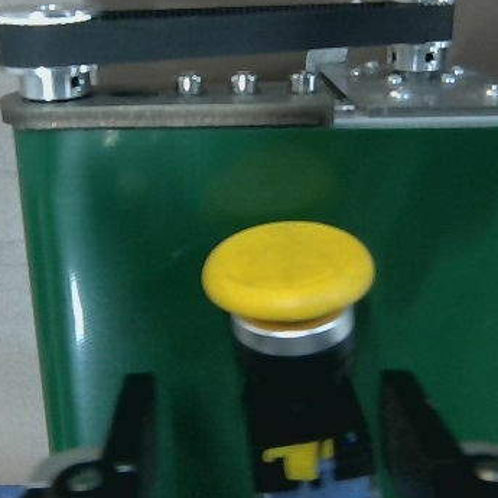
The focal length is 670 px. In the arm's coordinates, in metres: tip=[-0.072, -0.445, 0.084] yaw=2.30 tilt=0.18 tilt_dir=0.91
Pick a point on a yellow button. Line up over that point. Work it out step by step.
Yellow button: pixel (282, 270)
Where the gripper would land: (265, 408)
Offset right in the picture ≈ 0.004 m
Offset up in the picture ≈ 0.036 m
Picture right, in the arm's axes = (cos(yaw), sin(yaw)) = (cos(2.30), sin(2.30)) = (-0.666, 0.746)
Picture up, in the arm's axes = (-sin(yaw), cos(yaw)) = (-0.746, -0.666)
Move = offset right × picture right + offset up × picture up = 0.004 × (-0.666, 0.746) + 0.036 × (-0.746, -0.666) = (-0.030, -0.021) m
Goal = tip + move = (-0.072, -0.445) + (-0.030, -0.021) = (-0.102, -0.466) m
Length of the move = √((-0.030)² + (-0.021)²) = 0.037 m
Already lined up (within 0.02 m)? 0.037 ≥ 0.02, so no
